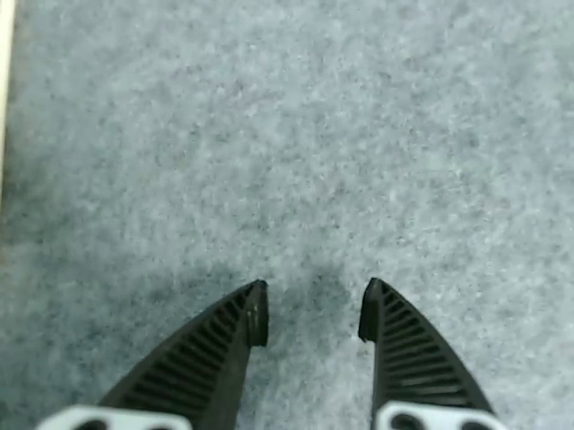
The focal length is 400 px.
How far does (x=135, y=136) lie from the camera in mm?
147

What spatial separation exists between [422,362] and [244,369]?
0.047m

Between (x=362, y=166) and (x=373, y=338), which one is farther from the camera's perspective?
(x=362, y=166)

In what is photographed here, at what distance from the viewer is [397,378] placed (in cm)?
8.7

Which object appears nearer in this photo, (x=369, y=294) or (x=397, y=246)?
(x=369, y=294)

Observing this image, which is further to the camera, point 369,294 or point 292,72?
point 292,72

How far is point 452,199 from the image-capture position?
0.473ft

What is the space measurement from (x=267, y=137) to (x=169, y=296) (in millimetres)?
65

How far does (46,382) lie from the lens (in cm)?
13.1

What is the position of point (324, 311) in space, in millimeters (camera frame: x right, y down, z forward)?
(9, 32, 136)

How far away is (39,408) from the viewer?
0.130 metres

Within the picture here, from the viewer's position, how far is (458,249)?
0.462 ft

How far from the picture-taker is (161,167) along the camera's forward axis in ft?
0.476

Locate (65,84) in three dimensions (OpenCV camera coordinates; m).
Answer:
(-0.087, -0.049, 0.151)

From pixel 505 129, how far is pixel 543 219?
35mm

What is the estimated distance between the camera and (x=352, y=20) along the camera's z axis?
0.158m

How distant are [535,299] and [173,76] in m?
0.151

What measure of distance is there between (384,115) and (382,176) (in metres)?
0.024

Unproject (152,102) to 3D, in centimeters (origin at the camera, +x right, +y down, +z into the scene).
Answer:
(-5.4, -4.2, 15.0)

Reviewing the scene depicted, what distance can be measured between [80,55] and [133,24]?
2.3cm

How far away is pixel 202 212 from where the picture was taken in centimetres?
14.2
